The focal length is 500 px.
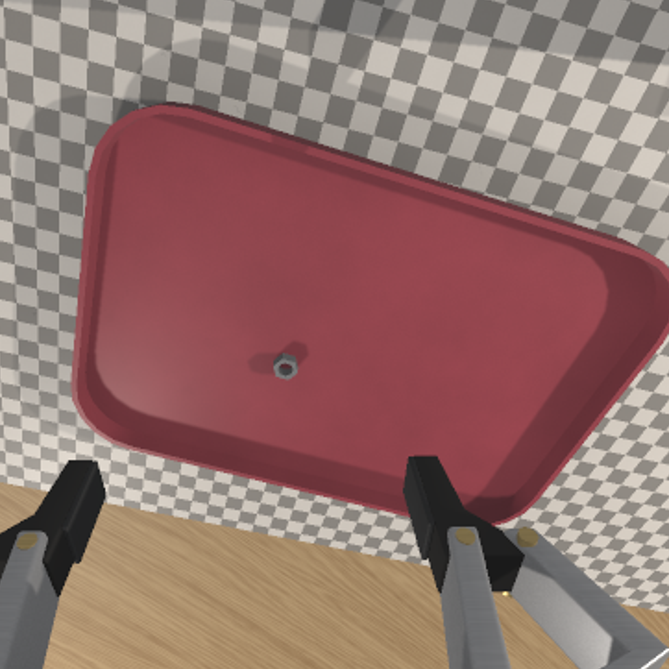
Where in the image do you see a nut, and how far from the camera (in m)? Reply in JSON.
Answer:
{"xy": [285, 361], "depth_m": 0.209}

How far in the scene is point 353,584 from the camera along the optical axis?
0.987 ft

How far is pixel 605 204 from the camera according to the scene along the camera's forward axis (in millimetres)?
192

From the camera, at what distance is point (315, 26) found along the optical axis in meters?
0.158

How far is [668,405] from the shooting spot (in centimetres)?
24.0

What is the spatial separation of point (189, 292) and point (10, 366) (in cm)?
9.7

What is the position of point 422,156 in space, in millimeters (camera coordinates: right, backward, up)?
(30, -179, 63)

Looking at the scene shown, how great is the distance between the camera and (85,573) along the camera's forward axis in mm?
289

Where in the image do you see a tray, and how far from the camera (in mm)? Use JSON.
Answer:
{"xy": [355, 313], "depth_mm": 205}

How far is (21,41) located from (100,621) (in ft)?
1.099

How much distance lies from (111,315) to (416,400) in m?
0.138

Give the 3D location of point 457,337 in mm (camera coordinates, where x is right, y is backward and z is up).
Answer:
(50, -213, -1)

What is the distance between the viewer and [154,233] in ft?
0.603

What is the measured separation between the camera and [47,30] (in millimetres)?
152

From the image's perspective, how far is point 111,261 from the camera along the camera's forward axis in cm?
18.8
